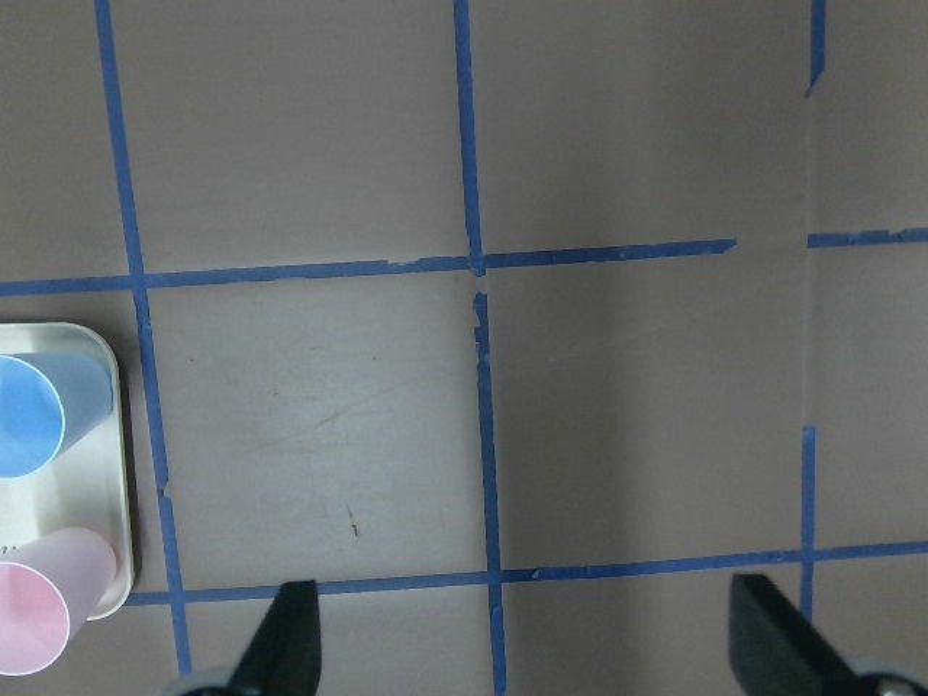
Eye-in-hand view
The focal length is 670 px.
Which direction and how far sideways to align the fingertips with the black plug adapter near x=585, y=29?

black plug adapter not found

